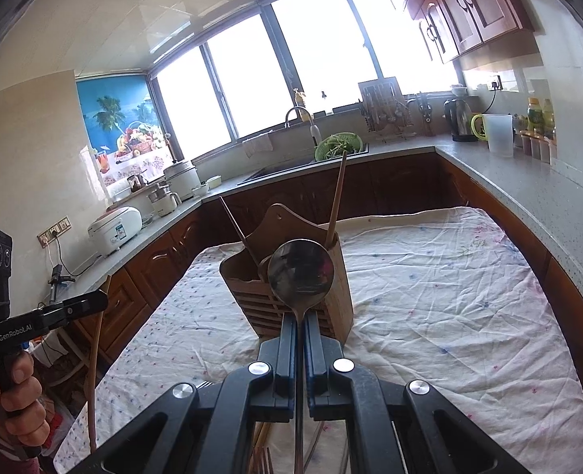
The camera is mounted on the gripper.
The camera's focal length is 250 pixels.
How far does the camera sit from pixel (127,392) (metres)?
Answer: Approx. 0.304 metres.
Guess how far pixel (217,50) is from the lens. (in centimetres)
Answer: Approx. 170.6 centimetres.
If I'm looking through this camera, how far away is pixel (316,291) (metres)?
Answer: Approx. 0.129 metres.
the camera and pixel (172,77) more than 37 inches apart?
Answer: Yes.
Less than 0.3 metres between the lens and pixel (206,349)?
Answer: No.
